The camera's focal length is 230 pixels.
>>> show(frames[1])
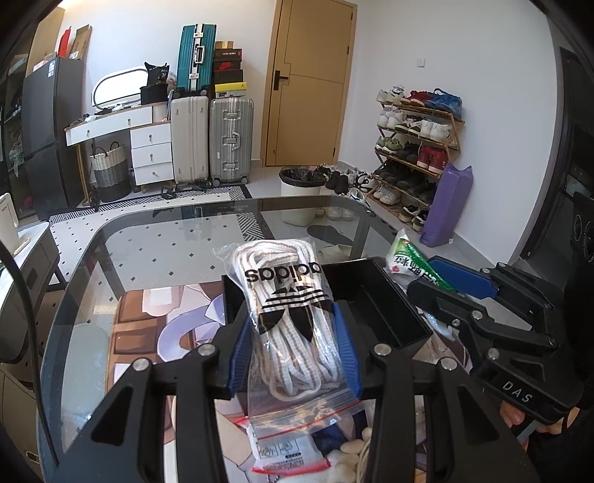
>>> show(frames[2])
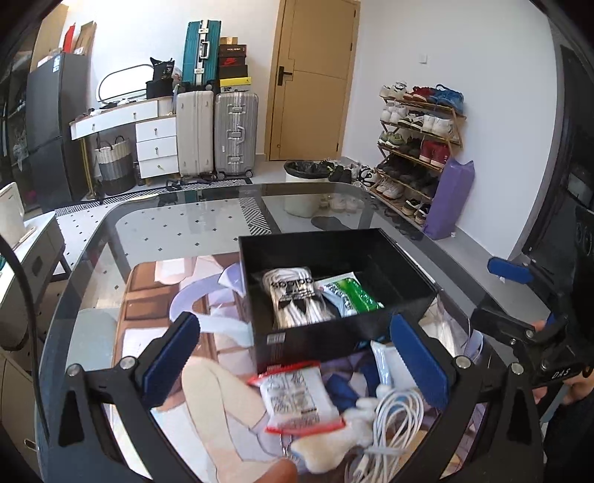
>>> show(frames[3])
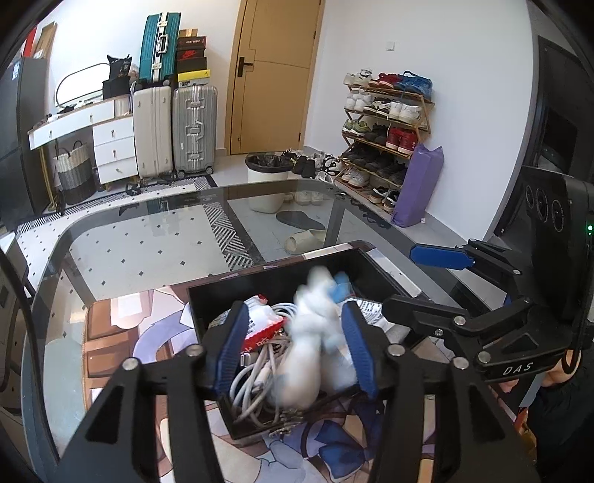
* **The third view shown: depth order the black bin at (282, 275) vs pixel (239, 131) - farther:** Pixel (239, 131).
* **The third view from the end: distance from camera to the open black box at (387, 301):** 231 mm.
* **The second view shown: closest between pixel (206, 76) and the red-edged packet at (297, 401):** The red-edged packet at (297, 401).
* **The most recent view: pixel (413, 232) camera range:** 1358 mm.
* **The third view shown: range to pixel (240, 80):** 1713 mm.
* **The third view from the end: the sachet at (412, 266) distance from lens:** 127 mm.
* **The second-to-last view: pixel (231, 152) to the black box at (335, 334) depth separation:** 1507 mm.
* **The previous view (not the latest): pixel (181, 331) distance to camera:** 84 mm.
